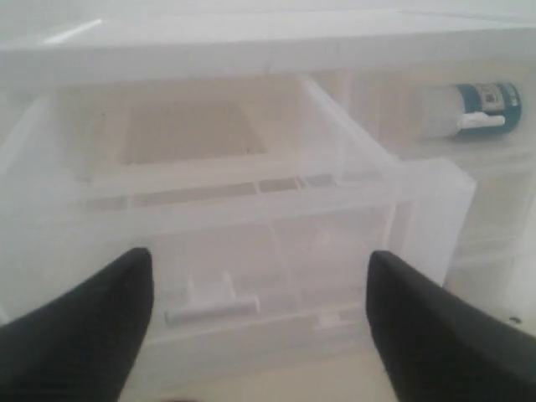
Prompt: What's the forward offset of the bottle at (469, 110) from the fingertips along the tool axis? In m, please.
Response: 0.178

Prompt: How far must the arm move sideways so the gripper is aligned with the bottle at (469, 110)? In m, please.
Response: 0.135 right

